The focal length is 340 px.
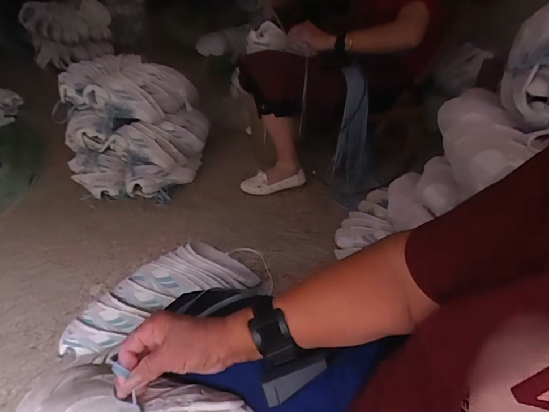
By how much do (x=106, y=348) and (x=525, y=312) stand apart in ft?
2.62

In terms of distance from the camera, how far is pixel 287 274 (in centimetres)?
100.0

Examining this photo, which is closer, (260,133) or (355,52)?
(355,52)

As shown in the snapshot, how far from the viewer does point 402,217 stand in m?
0.82

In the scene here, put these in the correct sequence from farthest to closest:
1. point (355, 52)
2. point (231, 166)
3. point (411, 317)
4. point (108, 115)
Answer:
point (231, 166)
point (108, 115)
point (355, 52)
point (411, 317)

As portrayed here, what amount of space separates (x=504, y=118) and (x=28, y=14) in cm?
257.5

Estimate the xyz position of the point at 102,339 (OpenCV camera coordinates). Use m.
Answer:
(-0.383, 0.296, 0.751)

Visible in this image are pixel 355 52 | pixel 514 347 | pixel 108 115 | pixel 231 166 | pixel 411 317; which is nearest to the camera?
pixel 514 347

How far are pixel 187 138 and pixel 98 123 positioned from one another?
0.30 metres

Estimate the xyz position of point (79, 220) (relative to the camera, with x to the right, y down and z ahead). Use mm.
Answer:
(-681, 52, 1182)

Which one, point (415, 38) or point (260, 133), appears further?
point (260, 133)

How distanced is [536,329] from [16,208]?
147.2 cm

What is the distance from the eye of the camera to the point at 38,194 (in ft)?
4.14

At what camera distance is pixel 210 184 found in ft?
4.26

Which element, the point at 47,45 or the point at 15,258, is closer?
the point at 15,258

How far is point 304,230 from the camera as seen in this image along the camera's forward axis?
3.685 feet

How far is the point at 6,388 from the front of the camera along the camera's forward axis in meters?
0.78

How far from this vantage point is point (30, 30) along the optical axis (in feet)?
6.83

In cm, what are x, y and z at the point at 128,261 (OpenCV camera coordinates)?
(-45.2, 17.0, 104.5)

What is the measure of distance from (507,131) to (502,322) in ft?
1.68

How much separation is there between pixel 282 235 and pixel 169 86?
2.228 feet

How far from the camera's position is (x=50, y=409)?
310 millimetres

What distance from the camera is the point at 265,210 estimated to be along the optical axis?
3.904ft
